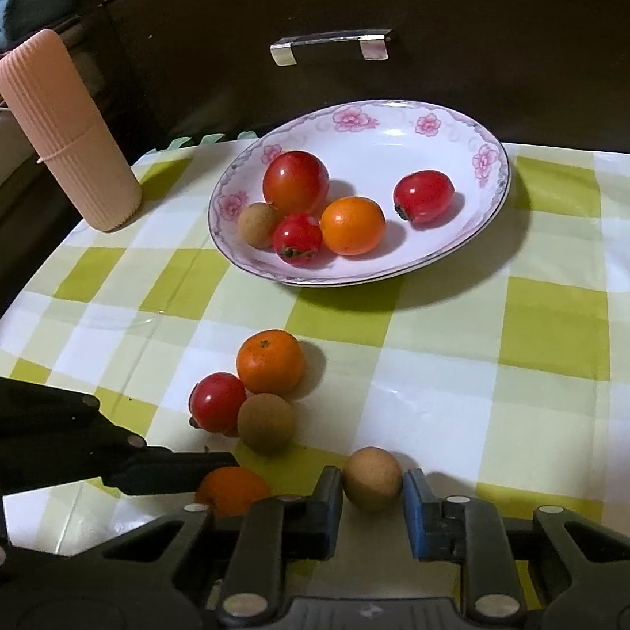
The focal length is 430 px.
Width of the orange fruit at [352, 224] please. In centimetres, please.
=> 3.5 centimetres
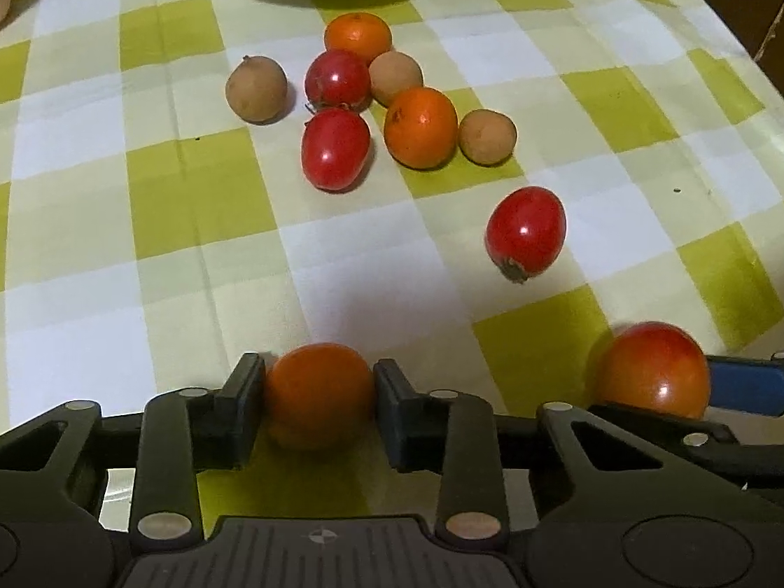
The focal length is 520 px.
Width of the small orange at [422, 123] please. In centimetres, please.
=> 3.0 centimetres
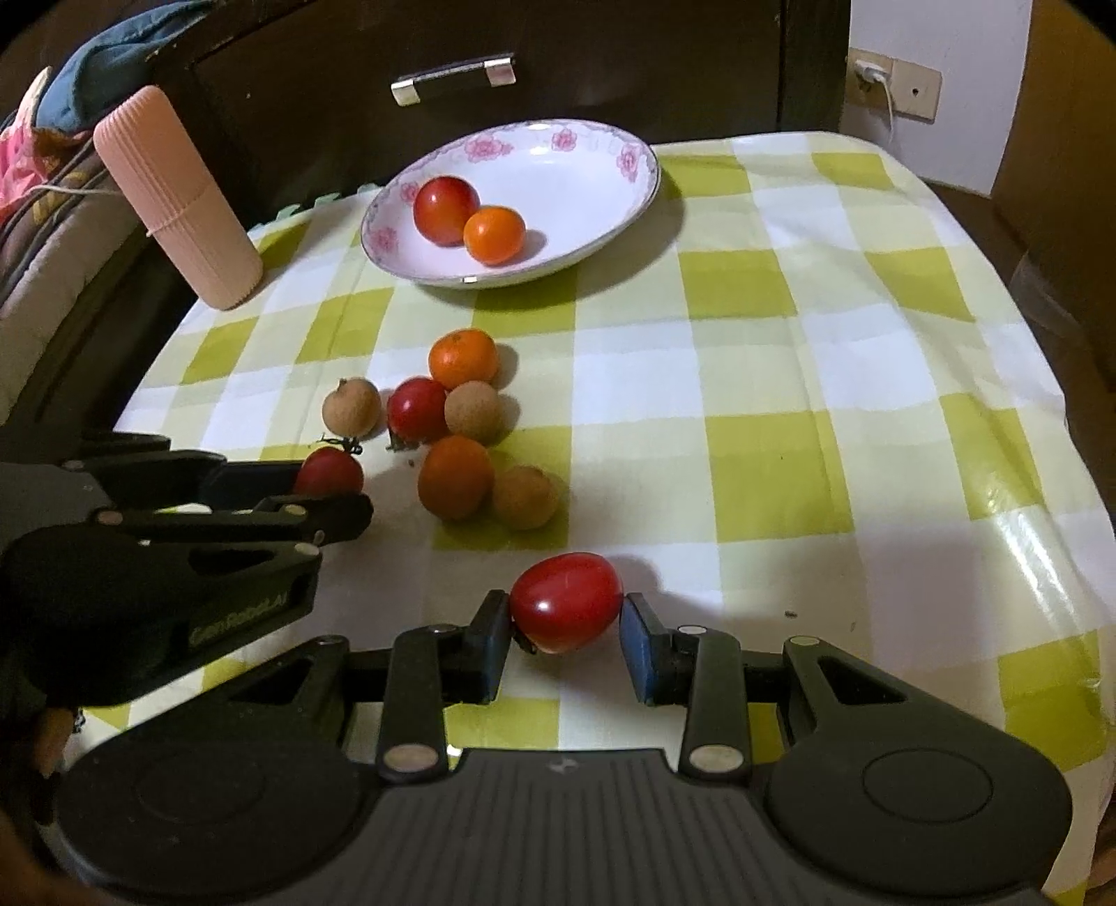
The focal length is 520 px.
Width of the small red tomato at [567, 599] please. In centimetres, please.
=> 3.1 centimetres
